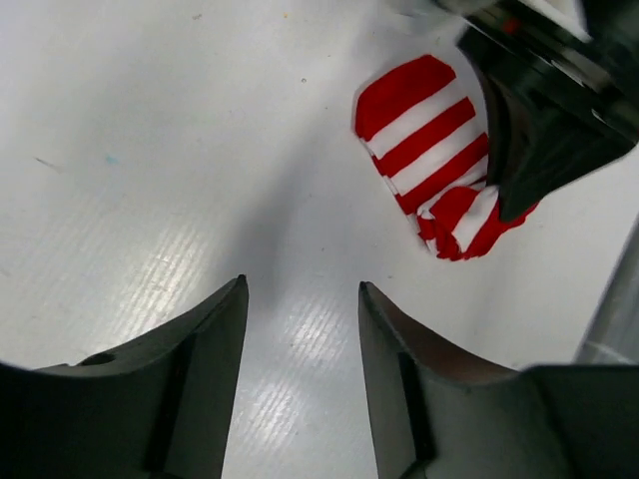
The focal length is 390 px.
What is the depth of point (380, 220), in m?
0.266
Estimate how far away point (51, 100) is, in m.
0.225
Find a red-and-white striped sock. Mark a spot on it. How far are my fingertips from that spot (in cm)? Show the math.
Where the fingertips would meet: at (302, 288), depth: about 14.9 cm
Red-and-white striped sock: at (417, 127), depth: about 27.2 cm
Ahead = object depth - fingertip depth = 27.2 - 14.9 = 12.3 cm
Right of the fingertips: about 7.6 cm
Down from the fingertips: about -9.8 cm
Straight-line distance = sqrt(ahead^2 + right^2 + down^2) = sqrt(12.3^2 + 7.6^2 + (-9.8)^2) = 17.5 cm
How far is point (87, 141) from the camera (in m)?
0.229
